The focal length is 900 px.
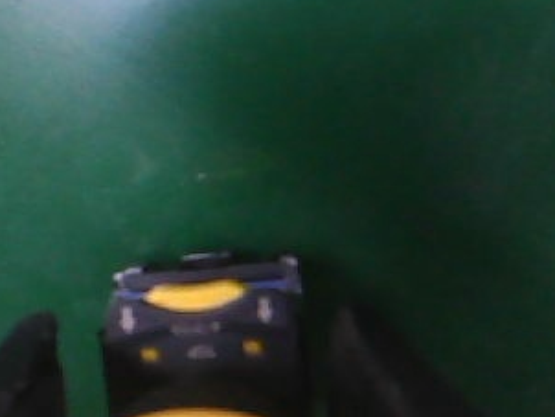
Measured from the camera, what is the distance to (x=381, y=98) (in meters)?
0.16

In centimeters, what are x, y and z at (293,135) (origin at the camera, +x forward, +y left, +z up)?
(15.9, -0.3, 1.3)

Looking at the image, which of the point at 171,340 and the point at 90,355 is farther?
the point at 90,355

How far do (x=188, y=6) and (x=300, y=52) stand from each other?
2.1 cm

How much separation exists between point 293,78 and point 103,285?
0.05 meters

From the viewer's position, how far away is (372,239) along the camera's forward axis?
0.16 metres

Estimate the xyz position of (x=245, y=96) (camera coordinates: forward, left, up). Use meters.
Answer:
(0.157, 0.006, 0.020)

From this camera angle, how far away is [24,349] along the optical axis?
10.0 centimetres

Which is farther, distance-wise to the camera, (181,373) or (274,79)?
(274,79)

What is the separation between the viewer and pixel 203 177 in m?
0.16

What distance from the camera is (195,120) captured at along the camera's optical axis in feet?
0.52

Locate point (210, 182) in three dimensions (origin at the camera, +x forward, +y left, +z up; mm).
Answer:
(161, 12, 5)

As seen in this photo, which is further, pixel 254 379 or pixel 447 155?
pixel 447 155

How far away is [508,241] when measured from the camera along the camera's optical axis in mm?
164

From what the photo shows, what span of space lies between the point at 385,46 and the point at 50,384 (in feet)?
0.28

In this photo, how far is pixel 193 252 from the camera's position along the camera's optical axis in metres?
0.16

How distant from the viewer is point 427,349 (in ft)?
0.55

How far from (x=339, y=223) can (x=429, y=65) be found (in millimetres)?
32

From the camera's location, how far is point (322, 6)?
154 mm

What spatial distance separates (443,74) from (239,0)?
37mm

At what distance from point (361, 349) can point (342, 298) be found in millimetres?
63
